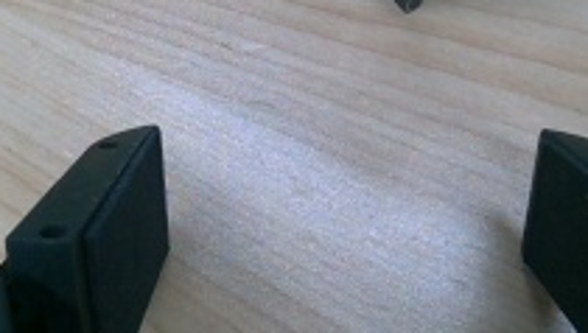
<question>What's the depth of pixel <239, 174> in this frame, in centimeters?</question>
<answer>About 11.4 cm</answer>
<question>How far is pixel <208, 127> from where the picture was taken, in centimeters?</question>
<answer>About 11.8 cm</answer>
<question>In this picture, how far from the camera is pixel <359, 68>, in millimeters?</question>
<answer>About 124 mm</answer>
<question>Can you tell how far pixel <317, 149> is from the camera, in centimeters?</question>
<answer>About 11.6 cm</answer>
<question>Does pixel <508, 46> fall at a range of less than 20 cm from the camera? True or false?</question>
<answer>True</answer>
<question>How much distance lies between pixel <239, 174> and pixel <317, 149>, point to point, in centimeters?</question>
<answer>About 1.6 cm</answer>
